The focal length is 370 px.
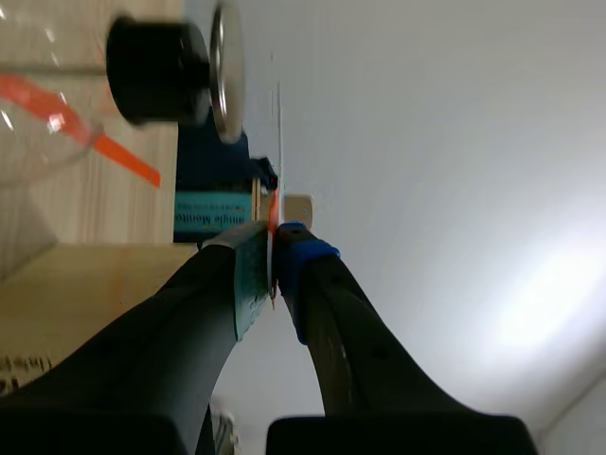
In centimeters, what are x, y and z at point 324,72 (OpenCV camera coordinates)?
(4.0, -39.1, 94.8)

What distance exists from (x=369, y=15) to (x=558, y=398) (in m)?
2.252

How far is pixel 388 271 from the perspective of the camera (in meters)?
1.392

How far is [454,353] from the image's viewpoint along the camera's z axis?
1.752 metres

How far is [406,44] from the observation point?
911 millimetres

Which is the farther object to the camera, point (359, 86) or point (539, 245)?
point (539, 245)

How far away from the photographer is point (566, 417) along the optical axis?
6.930 ft

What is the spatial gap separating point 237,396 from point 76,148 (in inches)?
78.29

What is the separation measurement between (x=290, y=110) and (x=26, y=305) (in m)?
0.886

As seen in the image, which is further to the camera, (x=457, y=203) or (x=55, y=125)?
(x=457, y=203)

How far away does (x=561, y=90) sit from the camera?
3.225 ft

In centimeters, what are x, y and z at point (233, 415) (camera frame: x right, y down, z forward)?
(-44.0, 111.0, 214.6)

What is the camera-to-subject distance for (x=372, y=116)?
1.018m

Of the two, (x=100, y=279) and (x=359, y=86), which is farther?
(x=359, y=86)

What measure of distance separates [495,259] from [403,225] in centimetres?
39.9

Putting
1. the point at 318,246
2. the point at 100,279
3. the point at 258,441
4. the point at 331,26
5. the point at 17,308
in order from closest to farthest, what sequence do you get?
the point at 318,246
the point at 17,308
the point at 100,279
the point at 331,26
the point at 258,441

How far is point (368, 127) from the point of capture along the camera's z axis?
3.404ft

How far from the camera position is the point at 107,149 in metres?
0.361

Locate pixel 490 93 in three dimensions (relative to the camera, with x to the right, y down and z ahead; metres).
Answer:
(0.489, -0.354, 0.986)

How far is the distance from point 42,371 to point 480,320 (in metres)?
1.680

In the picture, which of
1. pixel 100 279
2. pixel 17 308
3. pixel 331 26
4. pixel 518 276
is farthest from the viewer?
pixel 518 276

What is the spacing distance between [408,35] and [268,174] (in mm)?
527

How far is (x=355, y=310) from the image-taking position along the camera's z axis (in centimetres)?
7.8
